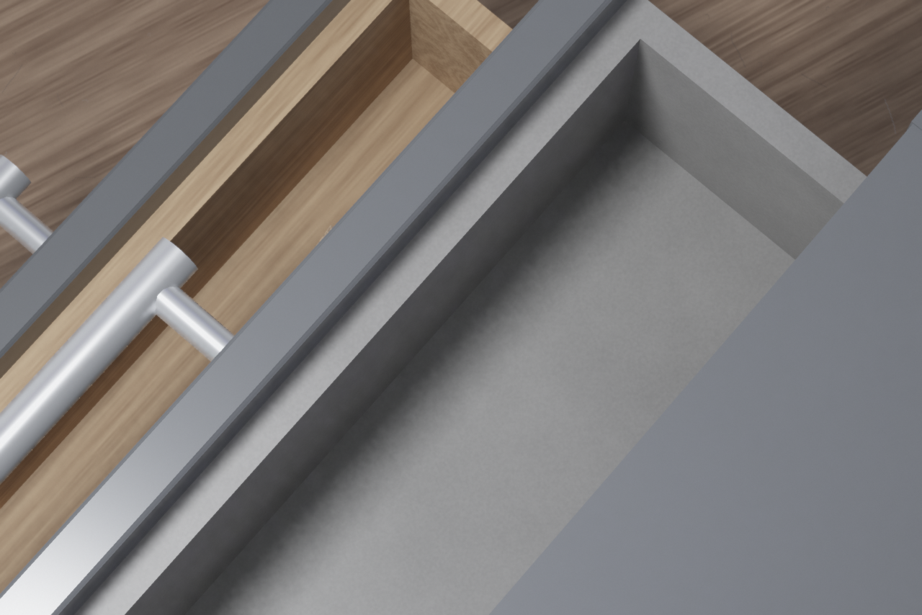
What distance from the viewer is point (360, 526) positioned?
62.5 cm

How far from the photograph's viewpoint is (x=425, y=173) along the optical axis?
569mm

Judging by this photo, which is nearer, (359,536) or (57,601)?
(57,601)

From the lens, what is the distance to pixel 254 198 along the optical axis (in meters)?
0.710

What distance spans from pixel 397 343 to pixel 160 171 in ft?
0.305

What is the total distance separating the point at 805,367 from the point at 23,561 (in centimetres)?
25.7

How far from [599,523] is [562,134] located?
0.099 meters

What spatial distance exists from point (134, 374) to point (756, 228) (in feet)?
0.603

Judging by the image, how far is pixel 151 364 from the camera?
0.725 m

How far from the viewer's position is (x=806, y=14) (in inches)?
33.70

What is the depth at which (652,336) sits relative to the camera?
636mm

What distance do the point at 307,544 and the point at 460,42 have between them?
0.149 meters

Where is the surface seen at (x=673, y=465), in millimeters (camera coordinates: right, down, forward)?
(43, 32, 542)

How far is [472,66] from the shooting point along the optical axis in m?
0.708

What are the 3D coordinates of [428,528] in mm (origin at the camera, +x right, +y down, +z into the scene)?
(-8, 52, 625)

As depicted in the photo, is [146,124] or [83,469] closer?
[83,469]

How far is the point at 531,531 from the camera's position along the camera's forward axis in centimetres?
62.5

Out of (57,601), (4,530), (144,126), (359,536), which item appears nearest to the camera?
(57,601)

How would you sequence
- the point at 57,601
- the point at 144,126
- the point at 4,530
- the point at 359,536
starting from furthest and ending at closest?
the point at 144,126 → the point at 4,530 → the point at 359,536 → the point at 57,601

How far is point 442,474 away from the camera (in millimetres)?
628

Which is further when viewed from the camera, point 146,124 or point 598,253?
point 146,124

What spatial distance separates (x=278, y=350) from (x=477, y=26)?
0.508 feet

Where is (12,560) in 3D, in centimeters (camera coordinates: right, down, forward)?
(-12.0, 6.8, 71.3)
